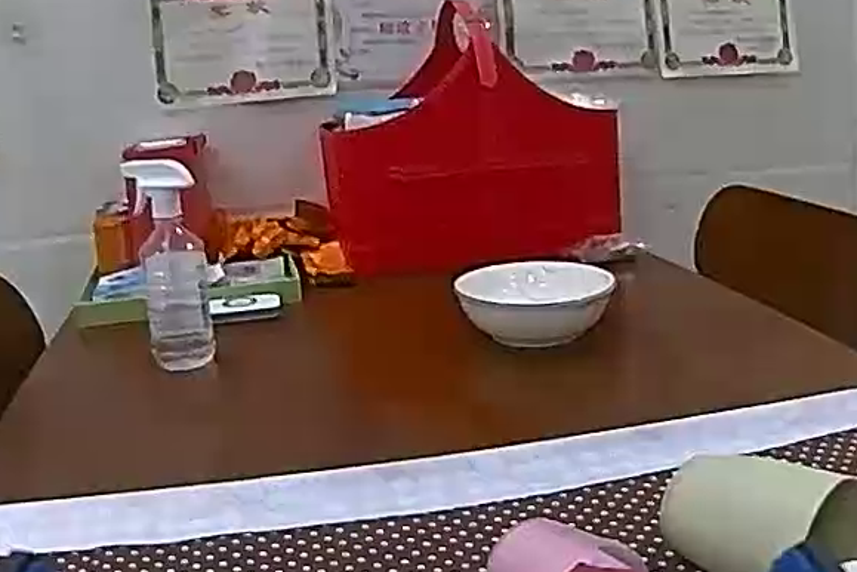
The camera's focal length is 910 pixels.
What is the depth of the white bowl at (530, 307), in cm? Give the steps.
Real span ≈ 15.0 cm
Opposite edges: (461, 304), (607, 304)
Span in pixels = 607 − 461 = 146 px
Depth = focal length × real span / span in pixels = 910 × 15.0 / 146 = 93.5 cm
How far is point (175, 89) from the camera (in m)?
1.347
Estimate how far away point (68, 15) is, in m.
1.283
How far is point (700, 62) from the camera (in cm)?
151.3
